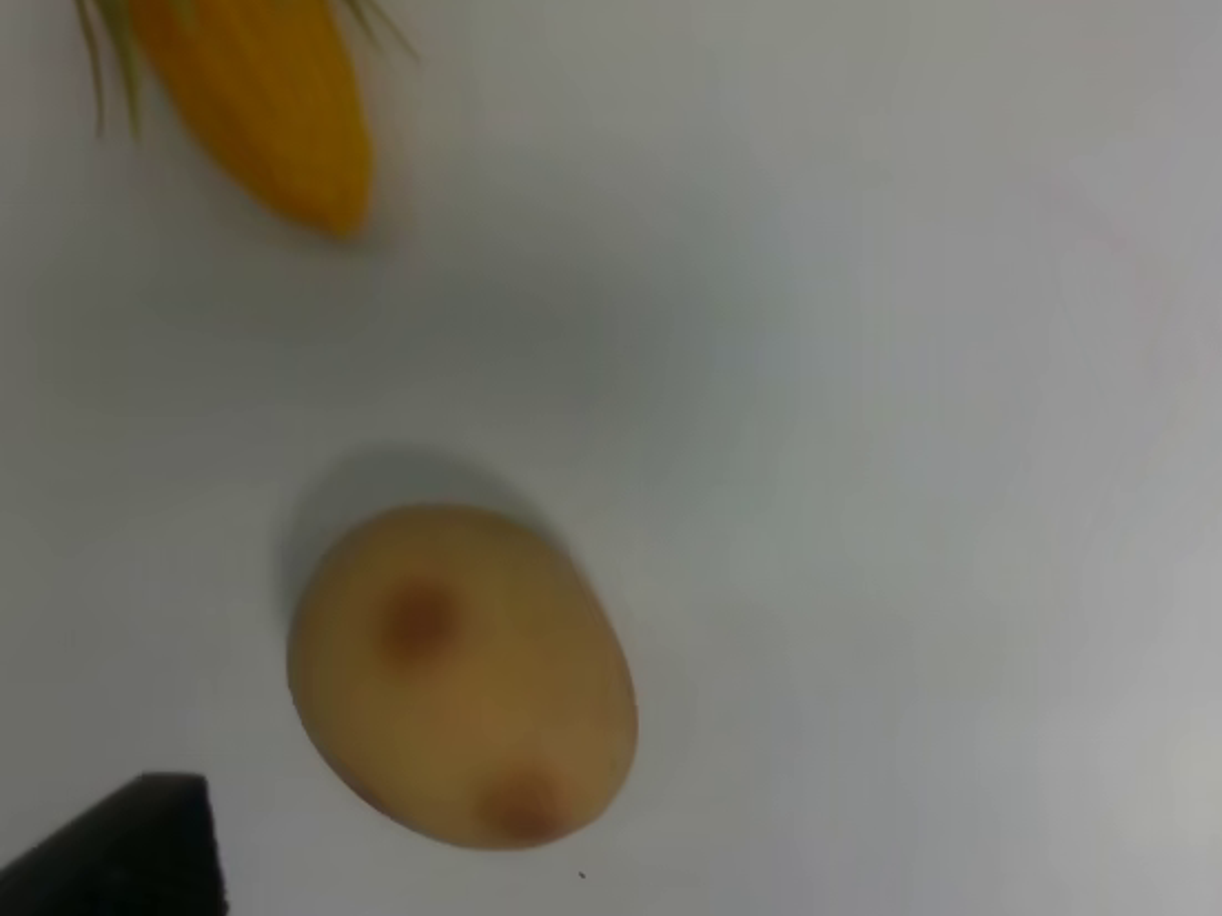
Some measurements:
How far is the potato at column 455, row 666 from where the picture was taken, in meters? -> 0.249 m
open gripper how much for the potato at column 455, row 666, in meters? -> 0.061 m
